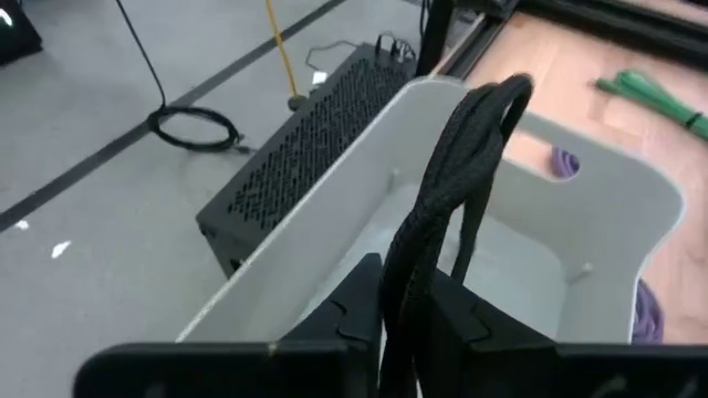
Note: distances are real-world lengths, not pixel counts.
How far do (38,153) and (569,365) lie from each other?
1.775m

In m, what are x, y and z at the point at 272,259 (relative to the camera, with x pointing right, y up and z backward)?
(-0.031, -0.021, -0.131)

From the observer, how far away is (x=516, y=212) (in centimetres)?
22.1

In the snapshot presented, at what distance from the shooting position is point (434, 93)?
19.2cm

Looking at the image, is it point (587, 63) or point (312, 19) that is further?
point (312, 19)

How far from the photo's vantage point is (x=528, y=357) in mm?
41

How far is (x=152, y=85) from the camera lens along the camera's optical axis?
159.0cm

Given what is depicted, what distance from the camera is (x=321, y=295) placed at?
19.3 cm

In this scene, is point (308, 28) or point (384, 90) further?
point (308, 28)

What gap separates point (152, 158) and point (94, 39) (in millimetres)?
945

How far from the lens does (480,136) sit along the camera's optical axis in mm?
81

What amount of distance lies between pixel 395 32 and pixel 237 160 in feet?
4.172

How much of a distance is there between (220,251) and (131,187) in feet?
2.957

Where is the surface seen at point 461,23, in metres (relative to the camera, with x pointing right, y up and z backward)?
(0.117, 0.200, -0.397)

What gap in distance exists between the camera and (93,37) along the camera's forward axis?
177.6 cm

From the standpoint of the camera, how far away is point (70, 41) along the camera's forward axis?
1741mm

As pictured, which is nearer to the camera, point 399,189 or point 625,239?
point 625,239
